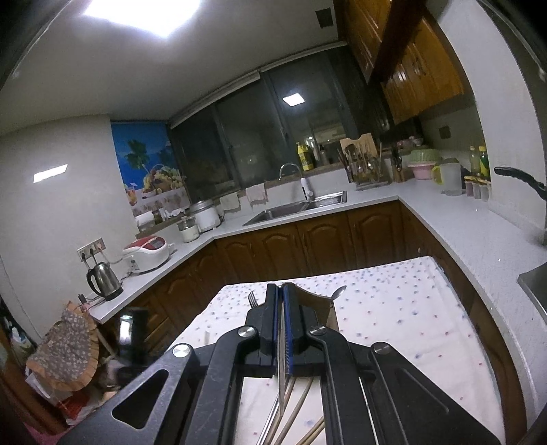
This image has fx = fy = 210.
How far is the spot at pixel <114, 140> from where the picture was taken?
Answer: about 4.8 feet
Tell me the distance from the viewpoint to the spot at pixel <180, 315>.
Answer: about 4.0 feet
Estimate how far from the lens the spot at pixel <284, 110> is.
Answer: about 6.0 feet
